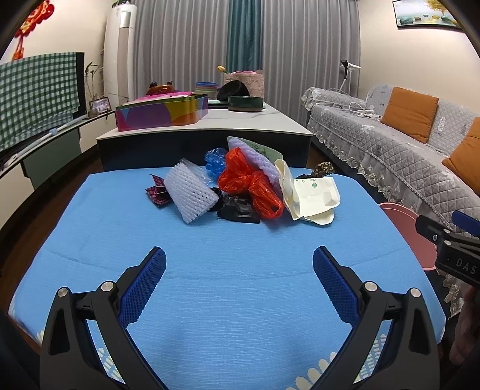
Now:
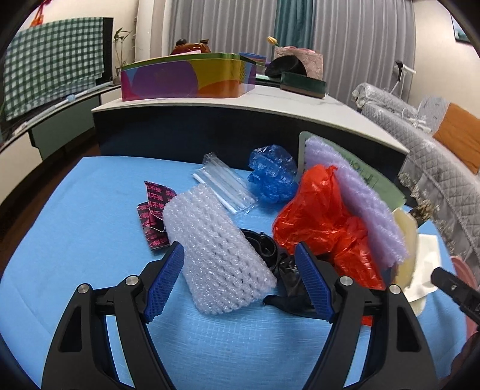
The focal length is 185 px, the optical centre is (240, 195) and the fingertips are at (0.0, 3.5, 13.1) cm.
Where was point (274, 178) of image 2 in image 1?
[218, 163]
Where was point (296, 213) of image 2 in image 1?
[227, 172]
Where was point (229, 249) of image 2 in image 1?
[196, 186]
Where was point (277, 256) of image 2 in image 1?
[221, 194]
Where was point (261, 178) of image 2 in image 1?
[211, 164]
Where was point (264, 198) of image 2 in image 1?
[214, 175]
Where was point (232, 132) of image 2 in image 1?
[194, 144]
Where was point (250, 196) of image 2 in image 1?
[208, 177]
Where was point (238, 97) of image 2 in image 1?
[196, 123]
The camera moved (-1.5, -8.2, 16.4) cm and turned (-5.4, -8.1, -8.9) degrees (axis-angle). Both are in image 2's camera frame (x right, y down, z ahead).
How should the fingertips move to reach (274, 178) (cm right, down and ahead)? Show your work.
In image 1: (218, 163)
Lens distortion: small
Without the rotation = (218, 163) rotated by (5.4, 8.1, 8.9) degrees = (251, 144)
Disparity in y = 144 - 178 = -34 px
Pixels from centre = 144 - 195 = -51 px
Depth = (focal length × move down - pixels from centre × move ahead) / disparity = (185 × (-8.2) - (-51) × 16.4) / (-34) = (-1517 - (-836.4)) / (-34) = -680.6 / (-34) = 20.0 cm
Right of the camera = (x - centre x) × depth / focal length = (274 - 240) × 20.0 / 185 = 3.7 cm
Down from the camera = (y - centre y) × depth / focal length = (178 - 195) × 20.0 / 185 = -1.8 cm
Offset = (right, down, depth) - fingertips = (3.7, -1.8, 20.0) - (0.0, 3.5, 13.1) = (3.7, -5.3, 6.9) cm
Between the fingers? no
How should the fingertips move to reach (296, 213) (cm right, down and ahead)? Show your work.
In image 1: (227, 172)
Lens distortion: small
Without the rotation = (227, 172) rotated by (5.4, 8.1, 8.9) degrees = (258, 154)
Disparity in y = 154 - 213 = -59 px
Pixels from centre = 154 - 195 = -41 px
Depth = (focal length × move down - pixels from centre × move ahead) / disparity = (185 × (-8.2) - (-41) × 16.4) / (-59) = (-1517 - (-672.4)) / (-59) = -844.6 / (-59) = 14.3 cm
Right of the camera = (x - centre x) × depth / focal length = (296 - 240) × 14.3 / 185 = 4.3 cm
Down from the camera = (y - centre y) × depth / focal length = (213 - 195) × 14.3 / 185 = 1.4 cm
Offset = (right, down, depth) - fingertips = (4.3, 1.4, 14.3) - (0.0, 3.5, 13.1) = (4.3, -2.1, 1.2) cm
Between the fingers? no
